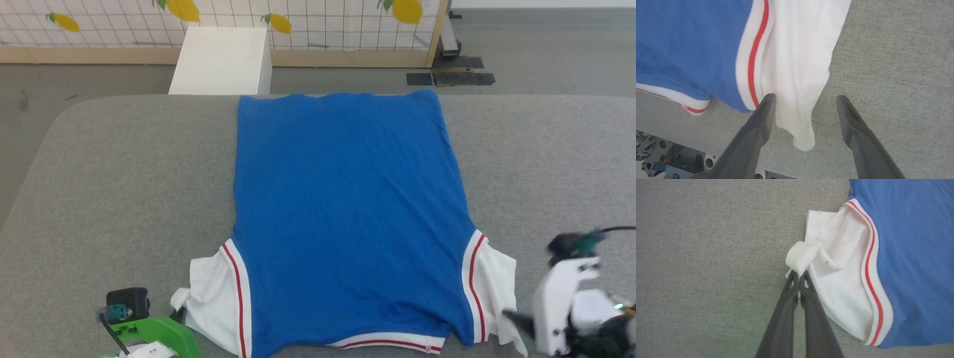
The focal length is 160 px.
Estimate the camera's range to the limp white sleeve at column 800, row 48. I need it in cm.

Approximately 10.9 centimeters

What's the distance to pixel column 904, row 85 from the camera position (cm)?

Approximately 11.3 centimeters

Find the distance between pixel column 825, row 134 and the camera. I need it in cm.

Approximately 13.5 centimeters

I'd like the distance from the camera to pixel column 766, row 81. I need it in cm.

Approximately 11.9 centimeters

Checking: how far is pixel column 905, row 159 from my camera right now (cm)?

Approximately 12.5 centimeters

